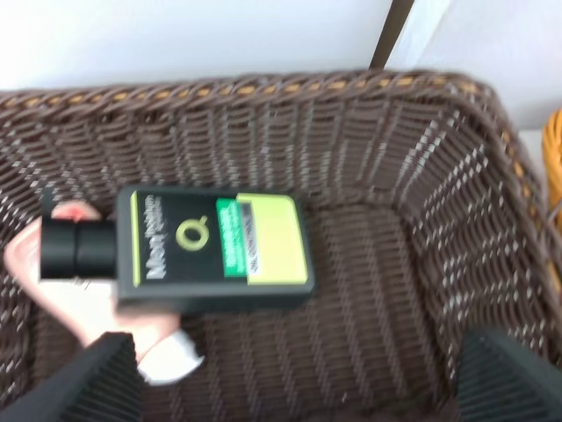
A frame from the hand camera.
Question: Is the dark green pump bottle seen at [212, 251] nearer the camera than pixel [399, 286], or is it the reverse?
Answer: Closer: the dark green pump bottle seen at [212, 251]

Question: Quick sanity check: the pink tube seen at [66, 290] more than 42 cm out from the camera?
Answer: no

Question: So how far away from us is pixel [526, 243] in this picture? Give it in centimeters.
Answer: That's 25.3 cm.

